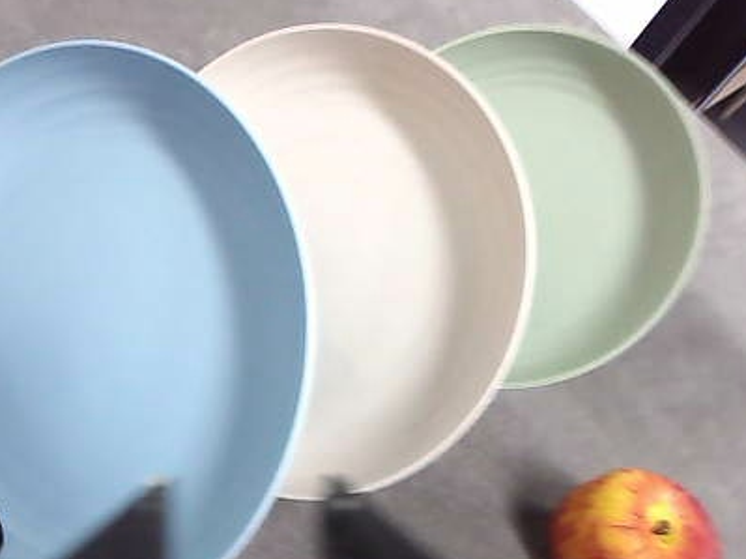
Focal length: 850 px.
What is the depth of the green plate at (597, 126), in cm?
46.0
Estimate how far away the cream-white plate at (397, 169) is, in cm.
34.3
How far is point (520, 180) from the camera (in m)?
0.316
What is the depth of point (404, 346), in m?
0.352
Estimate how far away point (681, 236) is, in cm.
42.9
